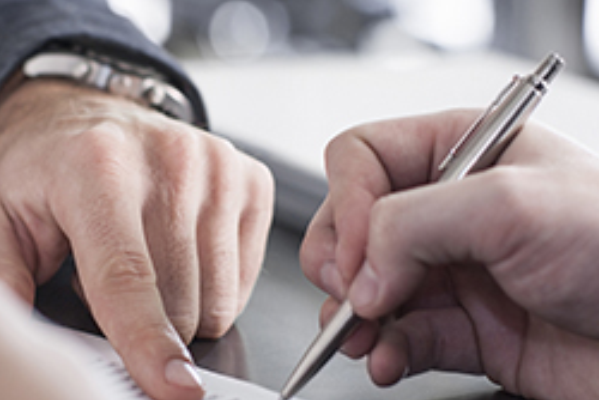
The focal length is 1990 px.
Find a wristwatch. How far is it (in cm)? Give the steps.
Pixel: (111, 77)
Edge pixels: (29, 58), (192, 104)
Size in the image = √((192 - 29)² + (104 - 58)²) = 169 px
Actual size ≈ 7.5 cm
Distance from the camera = focal length × actual size / size in the image = 1990 × 7.5 / 169 = 88.3 cm
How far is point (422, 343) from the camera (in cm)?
69.6
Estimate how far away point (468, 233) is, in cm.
65.3
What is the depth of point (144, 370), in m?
0.661
